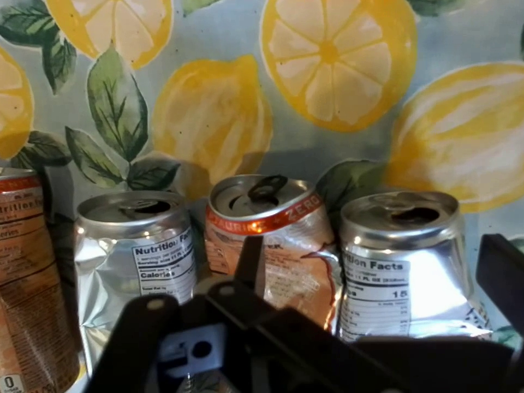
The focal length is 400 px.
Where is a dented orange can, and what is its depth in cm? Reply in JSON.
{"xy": [296, 267], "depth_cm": 19.6}
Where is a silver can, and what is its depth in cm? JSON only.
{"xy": [421, 273], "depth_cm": 17.3}
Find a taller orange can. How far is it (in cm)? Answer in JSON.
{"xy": [7, 273], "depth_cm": 23.1}
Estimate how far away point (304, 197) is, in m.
0.18
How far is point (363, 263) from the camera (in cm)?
17.5
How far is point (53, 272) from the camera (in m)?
0.26
